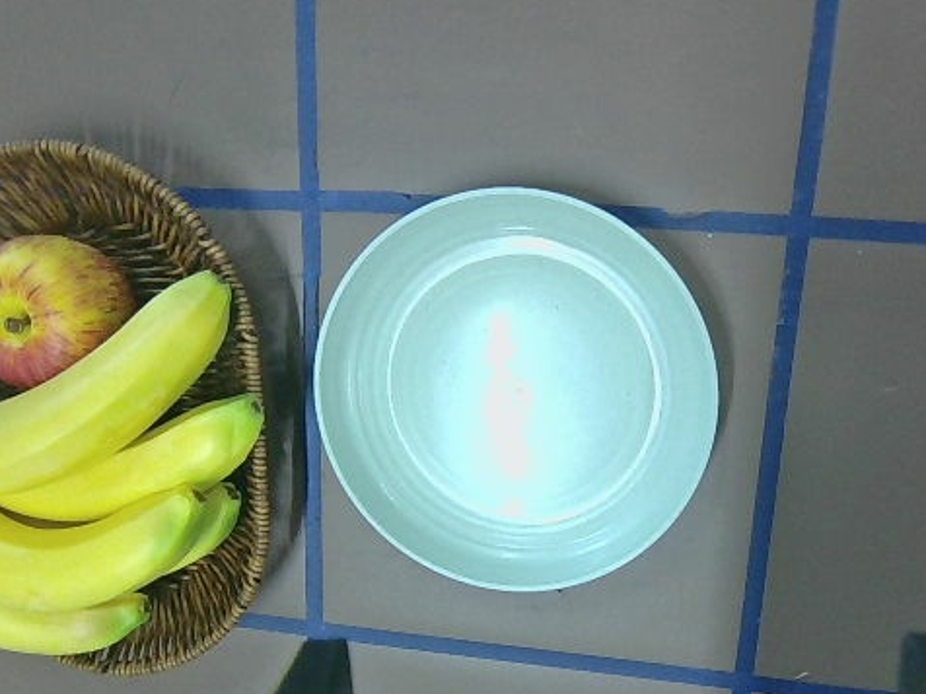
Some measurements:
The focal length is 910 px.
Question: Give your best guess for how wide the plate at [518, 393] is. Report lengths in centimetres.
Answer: about 19.4 cm

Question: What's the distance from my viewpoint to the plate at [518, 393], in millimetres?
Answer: about 451 mm

